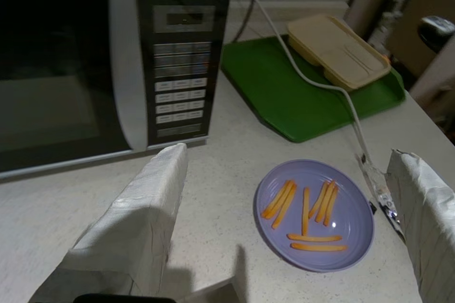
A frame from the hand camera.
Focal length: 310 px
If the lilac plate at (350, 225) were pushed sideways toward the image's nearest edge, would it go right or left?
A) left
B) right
B

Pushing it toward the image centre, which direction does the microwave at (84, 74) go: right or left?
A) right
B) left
A

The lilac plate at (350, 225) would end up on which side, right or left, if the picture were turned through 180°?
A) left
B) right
A

